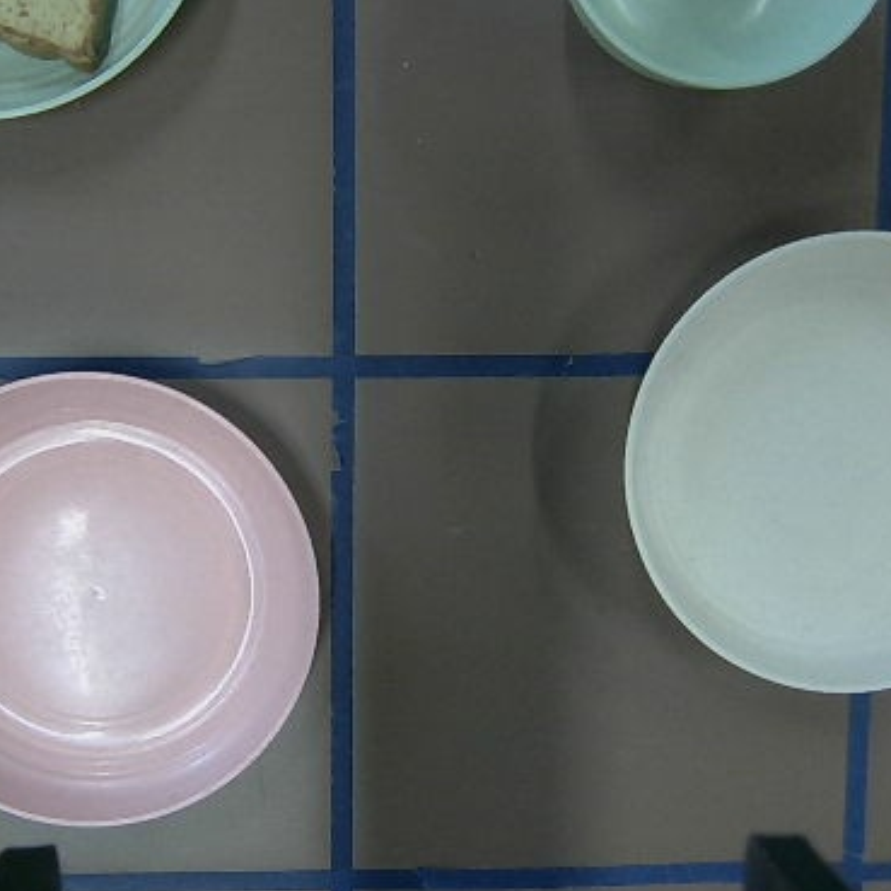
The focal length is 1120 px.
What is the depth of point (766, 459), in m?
0.50
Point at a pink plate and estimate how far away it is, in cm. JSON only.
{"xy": [90, 568], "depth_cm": 50.6}
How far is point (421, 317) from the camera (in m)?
0.50
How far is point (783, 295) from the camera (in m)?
0.48
